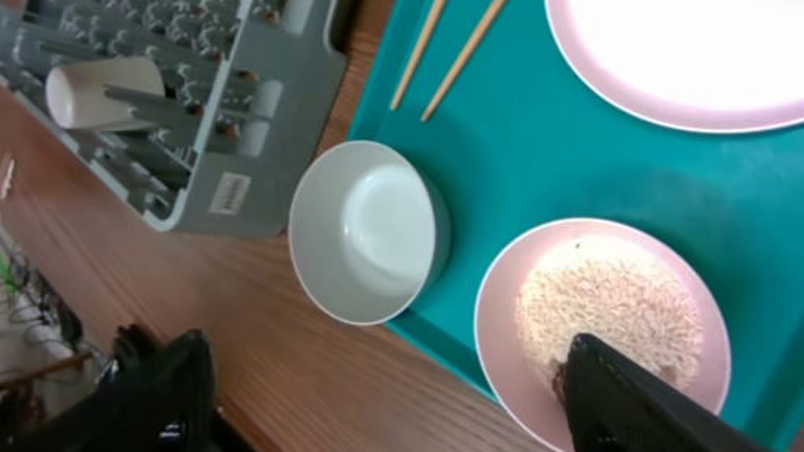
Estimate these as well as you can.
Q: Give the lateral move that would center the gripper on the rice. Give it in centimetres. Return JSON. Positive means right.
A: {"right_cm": 11.8}
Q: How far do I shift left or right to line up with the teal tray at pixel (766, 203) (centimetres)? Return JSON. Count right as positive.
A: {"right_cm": 18.8}
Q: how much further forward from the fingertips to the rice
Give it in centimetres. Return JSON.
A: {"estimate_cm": 16.1}
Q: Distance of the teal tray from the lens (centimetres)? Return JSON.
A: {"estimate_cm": 25.1}
